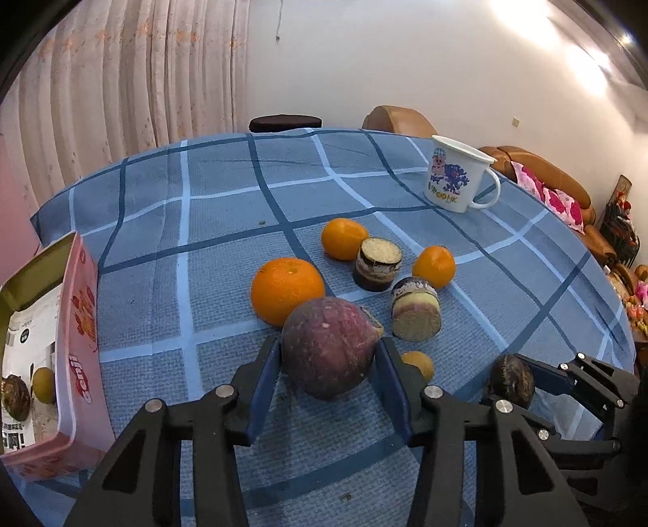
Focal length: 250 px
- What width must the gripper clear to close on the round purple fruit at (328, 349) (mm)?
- 45 millimeters
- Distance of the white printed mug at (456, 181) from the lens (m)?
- 0.290 meters
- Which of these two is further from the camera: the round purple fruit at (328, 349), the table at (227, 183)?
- the table
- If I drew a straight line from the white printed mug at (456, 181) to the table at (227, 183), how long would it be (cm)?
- 31.3 centimeters
